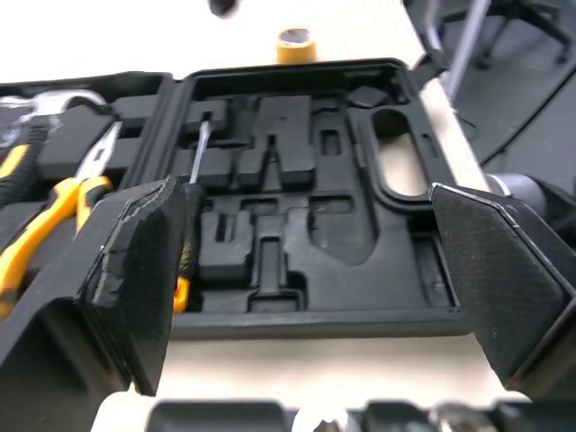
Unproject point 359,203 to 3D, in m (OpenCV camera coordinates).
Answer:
(0.046, -0.008, 0.229)

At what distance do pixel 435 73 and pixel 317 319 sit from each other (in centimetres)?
20.5

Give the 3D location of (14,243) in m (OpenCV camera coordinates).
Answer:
(-0.158, 0.016, 0.201)

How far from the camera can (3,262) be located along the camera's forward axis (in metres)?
0.19

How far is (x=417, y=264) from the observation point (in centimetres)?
18.6

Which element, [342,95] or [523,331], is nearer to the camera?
[523,331]

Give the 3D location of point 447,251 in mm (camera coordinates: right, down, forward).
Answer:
(43, 10, 94)

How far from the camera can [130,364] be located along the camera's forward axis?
0.208 ft

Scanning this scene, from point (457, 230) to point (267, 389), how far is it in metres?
0.13

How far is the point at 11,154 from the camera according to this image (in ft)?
0.83

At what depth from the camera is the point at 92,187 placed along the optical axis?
22.6cm

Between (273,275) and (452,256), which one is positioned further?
(273,275)

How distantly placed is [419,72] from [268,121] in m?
0.12

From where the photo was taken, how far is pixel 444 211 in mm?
96

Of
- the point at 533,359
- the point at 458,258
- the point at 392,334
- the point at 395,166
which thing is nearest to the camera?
the point at 533,359

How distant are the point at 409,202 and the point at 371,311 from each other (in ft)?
0.24

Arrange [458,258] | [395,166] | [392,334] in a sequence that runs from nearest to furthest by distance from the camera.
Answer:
1. [458,258]
2. [392,334]
3. [395,166]

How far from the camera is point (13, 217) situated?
21.7cm

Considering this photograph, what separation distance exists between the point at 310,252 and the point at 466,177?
137 millimetres

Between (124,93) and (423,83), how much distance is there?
0.828 ft

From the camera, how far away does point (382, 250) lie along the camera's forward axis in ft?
0.62

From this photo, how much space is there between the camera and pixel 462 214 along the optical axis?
86 mm

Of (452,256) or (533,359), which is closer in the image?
(533,359)
